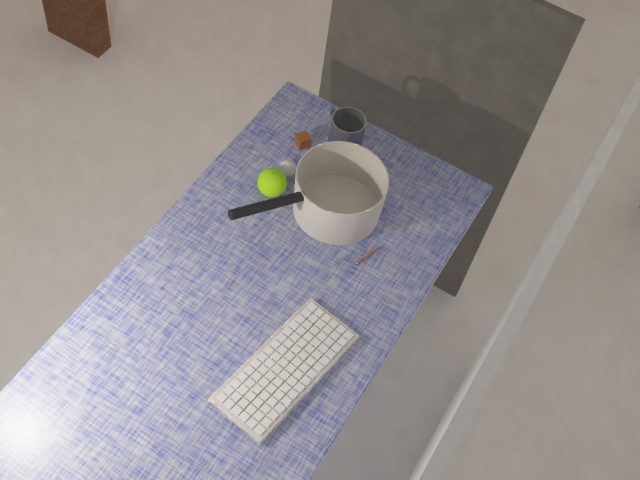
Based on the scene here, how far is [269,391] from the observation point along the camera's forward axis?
159.5 cm

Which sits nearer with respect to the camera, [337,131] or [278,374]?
[278,374]

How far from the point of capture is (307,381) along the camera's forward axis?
5.298 feet

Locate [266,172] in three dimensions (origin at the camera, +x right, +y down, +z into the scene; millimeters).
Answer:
(-117, -148, 1841)

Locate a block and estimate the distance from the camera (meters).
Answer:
[302, 140], 1.942 meters

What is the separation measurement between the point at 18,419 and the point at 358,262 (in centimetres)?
73.9

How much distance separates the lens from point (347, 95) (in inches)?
91.85

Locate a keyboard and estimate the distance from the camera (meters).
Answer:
[283, 370], 1.623 meters

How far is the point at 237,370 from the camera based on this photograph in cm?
161.7

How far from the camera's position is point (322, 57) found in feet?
10.81

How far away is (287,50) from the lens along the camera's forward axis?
3.30m

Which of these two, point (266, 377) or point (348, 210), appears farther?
point (348, 210)

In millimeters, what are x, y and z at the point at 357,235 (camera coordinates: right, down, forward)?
(81, -10, 1808)

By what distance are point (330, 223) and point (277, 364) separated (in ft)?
1.05

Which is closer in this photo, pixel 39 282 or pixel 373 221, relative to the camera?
pixel 373 221

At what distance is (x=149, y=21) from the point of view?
3309 mm

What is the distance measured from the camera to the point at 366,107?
7.632ft

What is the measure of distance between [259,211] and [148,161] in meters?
1.32

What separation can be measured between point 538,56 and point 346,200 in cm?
54.6
